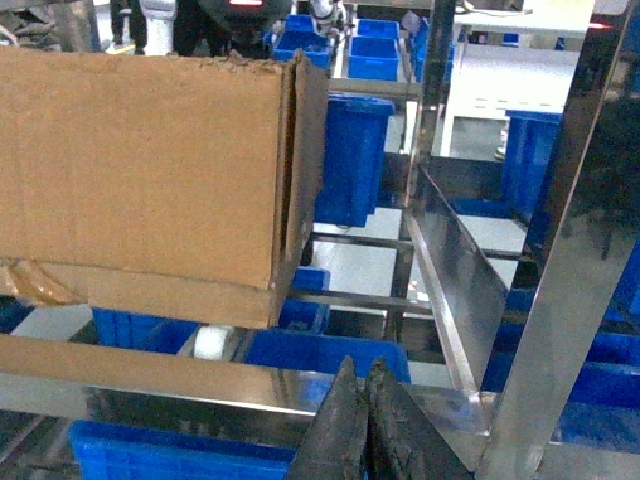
Camera-to-pixel x=77, y=59 range in millimeters? Number only.
=> 334
Depth check: which is nearer the camera, pixel x=349, y=474 or pixel x=630, y=197?
=> pixel x=349, y=474
In terms of distance from the camera, does pixel x=432, y=111 exceed pixel x=471, y=355?
=> Yes
Camera-to-pixel x=260, y=212 range in millimeters? Number only.
=> 349
I want to know how far pixel x=63, y=62 is from the camera. Answer in millimeters. Number only.
=> 335
How far is pixel x=63, y=62 located from pixel x=432, y=111 in millimeters? Number only.
=> 710
